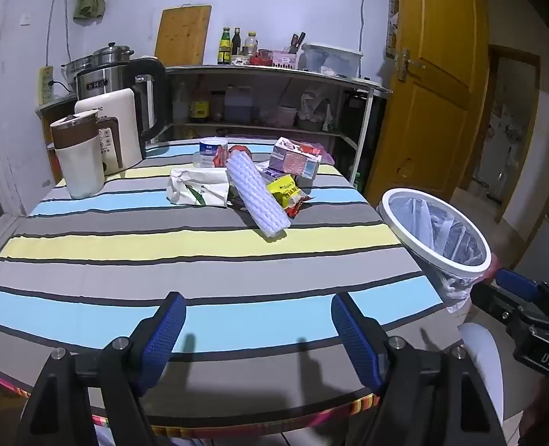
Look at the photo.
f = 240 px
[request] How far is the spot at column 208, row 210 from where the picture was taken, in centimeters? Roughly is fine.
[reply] I'd say 30 centimeters.
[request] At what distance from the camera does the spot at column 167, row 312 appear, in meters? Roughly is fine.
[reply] 0.09 meters from the camera.
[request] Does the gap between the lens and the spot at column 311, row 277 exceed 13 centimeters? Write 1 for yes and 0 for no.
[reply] 1
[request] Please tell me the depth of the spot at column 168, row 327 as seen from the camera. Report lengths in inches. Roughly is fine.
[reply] Close to 3 inches.
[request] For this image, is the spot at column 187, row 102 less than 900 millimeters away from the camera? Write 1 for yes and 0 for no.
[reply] 0
